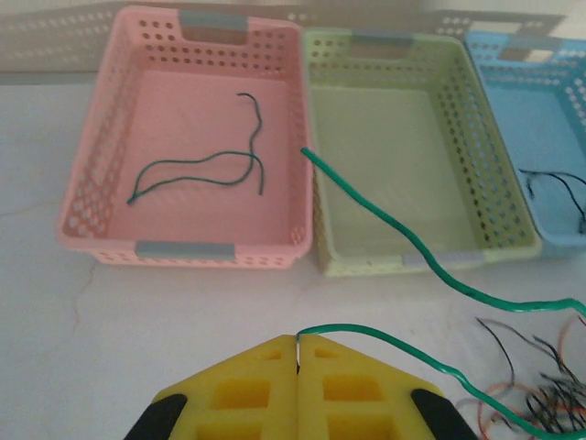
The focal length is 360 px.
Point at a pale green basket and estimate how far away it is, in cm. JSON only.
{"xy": [406, 128], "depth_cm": 47.7}
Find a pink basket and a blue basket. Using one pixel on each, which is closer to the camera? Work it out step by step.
Pink basket: at (176, 68), depth ≈ 46.3 cm
Blue basket: at (536, 98), depth ≈ 53.4 cm
Depths: 46.3 < 53.4
Closer to the camera: pink basket
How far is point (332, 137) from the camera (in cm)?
45.6
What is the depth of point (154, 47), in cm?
43.8
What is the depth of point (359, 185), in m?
0.432
